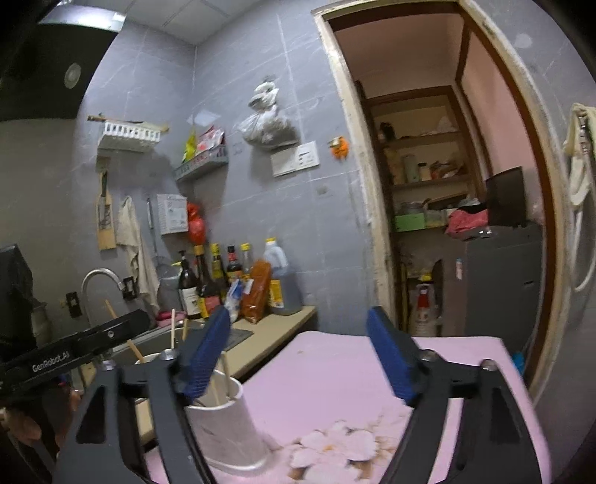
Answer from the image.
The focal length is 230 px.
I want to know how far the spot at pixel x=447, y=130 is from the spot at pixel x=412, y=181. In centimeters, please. 58.3 centimeters.
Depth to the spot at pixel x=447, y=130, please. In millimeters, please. 1423 millimeters.
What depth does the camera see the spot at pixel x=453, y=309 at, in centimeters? 103.4 centimeters.
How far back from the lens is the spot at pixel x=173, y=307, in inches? 32.5 inches.
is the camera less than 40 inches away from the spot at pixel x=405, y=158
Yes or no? No.
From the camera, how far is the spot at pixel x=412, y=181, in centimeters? 167.0 centimeters.
